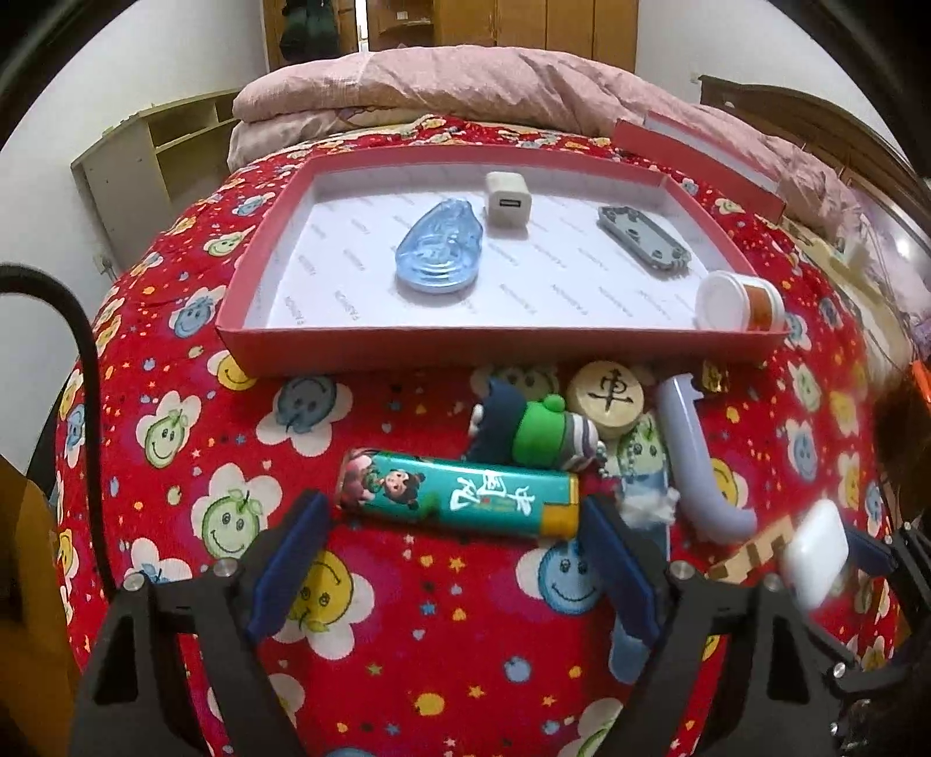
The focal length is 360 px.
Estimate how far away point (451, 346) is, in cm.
12.3
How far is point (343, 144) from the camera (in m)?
0.391
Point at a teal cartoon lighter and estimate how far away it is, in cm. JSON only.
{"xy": [386, 484], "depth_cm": 11.1}
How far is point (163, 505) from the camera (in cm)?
10.8
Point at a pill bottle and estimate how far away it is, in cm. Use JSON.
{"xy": [728, 300], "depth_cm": 13.2}
